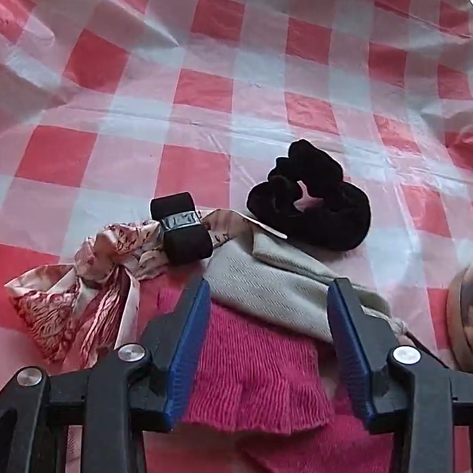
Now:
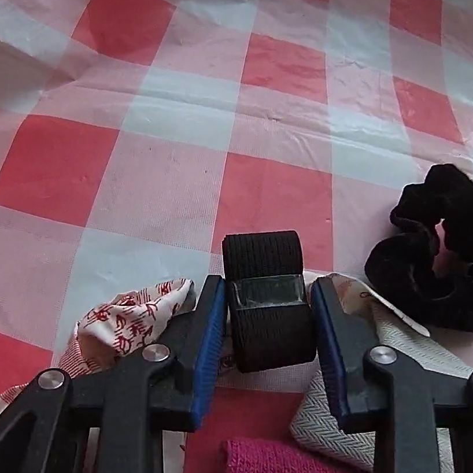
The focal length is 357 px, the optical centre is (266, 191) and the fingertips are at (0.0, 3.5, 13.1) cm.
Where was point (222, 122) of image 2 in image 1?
[161, 127]
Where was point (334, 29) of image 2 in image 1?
[242, 61]
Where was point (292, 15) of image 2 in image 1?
[210, 54]
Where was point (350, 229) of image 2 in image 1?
[241, 185]
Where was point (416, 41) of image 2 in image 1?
[307, 64]
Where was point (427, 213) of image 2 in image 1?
[290, 172]
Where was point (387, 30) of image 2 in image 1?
[283, 58]
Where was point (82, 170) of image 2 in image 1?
[76, 156]
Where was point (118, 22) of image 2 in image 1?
[92, 65]
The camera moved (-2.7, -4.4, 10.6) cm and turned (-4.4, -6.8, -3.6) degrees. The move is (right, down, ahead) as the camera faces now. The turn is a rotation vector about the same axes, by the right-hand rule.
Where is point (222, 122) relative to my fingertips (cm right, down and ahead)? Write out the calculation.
Match in image 1: (161, 127)
Lens distortion: too large to triangulate
Depth by eye ≈ 18.8 cm
Right of the camera = (x - centre x) * depth / focal length = (222 - 266) * 18.8 / 357 = -2.3 cm
Down from the camera = (y - centre y) * depth / focal length = (122 - 191) * 18.8 / 357 = -3.6 cm
From the fingertips = (right, down, depth) - fingertips = (-2.3, -3.6, 18.8) - (0.0, 3.5, 13.1) = (-2.3, -7.1, 5.7) cm
Would the fingertips close on that exact spot? no
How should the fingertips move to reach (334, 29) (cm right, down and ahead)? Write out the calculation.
Match in image 1: (242, 61)
Lens distortion: too large to triangulate
Depth by eye ≈ 25.6 cm
Right of the camera ≈ 5.3 cm
Down from the camera ≈ -12.6 cm
From the fingertips = (right, down, depth) - fingertips = (5.3, -12.6, 25.6) - (0.0, 3.5, 13.1) = (5.3, -16.1, 12.5) cm
Would the fingertips close on that exact spot? no
